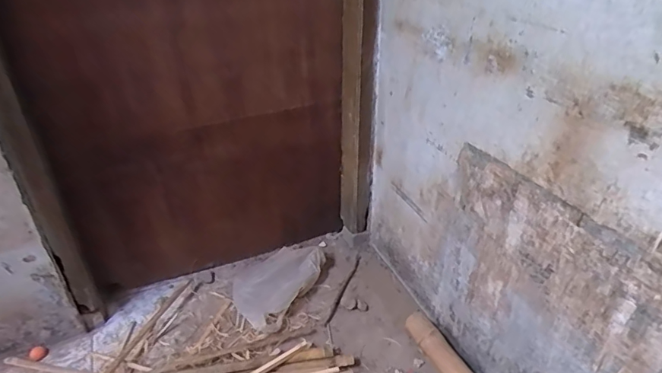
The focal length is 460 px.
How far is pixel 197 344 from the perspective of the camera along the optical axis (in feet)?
4.264

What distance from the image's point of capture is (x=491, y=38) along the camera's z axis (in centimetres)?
87.6

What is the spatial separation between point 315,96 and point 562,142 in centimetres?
85.0

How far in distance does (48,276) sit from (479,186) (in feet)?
3.784

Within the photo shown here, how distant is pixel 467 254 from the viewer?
43.73 inches

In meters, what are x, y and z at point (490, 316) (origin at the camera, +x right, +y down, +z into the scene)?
(0.376, 0.306, 1.077)

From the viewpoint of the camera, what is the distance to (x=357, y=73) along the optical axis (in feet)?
4.379

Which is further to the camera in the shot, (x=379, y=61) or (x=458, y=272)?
(x=379, y=61)

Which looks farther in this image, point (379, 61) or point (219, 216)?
point (219, 216)

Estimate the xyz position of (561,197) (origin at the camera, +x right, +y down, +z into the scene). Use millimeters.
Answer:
(403, 19, 804)

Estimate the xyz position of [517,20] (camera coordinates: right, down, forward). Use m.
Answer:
(0.327, -0.290, 0.807)

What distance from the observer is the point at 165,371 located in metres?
1.202

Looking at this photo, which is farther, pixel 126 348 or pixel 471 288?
pixel 126 348

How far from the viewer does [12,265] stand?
1190 millimetres

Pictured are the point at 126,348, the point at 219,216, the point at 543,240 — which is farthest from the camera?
the point at 219,216

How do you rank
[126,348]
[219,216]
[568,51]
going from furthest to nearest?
[219,216]
[126,348]
[568,51]

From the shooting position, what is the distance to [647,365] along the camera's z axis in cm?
72.0

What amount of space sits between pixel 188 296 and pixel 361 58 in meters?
0.921

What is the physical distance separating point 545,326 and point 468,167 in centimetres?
35.9

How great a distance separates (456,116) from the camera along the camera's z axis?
1035 millimetres

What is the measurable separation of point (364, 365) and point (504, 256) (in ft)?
1.632

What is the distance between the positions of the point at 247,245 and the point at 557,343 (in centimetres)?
104.9

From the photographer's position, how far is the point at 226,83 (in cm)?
137.0
